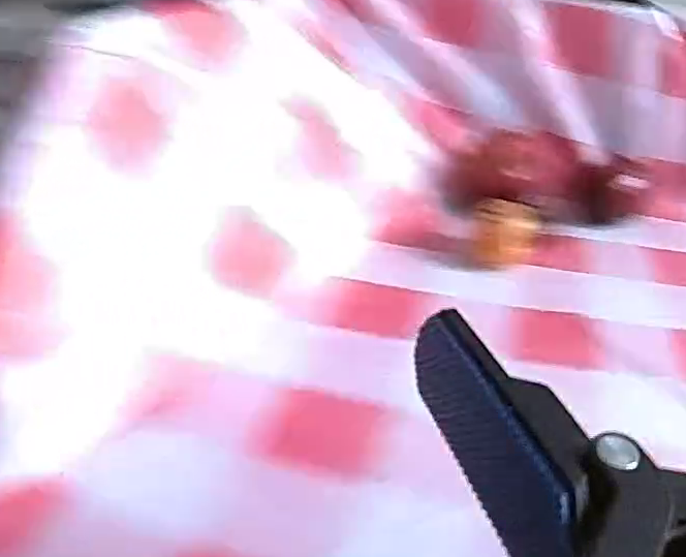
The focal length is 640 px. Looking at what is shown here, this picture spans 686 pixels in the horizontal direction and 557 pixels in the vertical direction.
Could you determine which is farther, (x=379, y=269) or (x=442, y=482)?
(x=379, y=269)

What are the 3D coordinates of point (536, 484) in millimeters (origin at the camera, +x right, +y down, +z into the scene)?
(27, 28, 81)

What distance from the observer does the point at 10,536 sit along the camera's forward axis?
22.7cm

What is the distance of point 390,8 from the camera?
19.64 inches

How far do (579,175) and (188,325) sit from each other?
362mm

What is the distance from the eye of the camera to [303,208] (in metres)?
0.401

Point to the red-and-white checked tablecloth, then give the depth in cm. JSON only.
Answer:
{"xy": [263, 444], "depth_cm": 30.0}

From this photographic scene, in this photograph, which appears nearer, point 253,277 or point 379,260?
point 253,277

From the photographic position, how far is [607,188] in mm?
479

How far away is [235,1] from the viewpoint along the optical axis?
397 mm

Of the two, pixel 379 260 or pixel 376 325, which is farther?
pixel 379 260

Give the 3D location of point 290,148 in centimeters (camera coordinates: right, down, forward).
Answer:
(-3.2, -8.0, 38.5)

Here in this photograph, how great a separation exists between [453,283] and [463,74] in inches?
7.35

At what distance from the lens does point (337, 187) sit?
0.421 meters

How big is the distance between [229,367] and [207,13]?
21.2 centimetres

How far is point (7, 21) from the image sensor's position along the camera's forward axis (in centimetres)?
64.1

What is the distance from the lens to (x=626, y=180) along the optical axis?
486mm

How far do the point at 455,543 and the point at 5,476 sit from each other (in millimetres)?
191
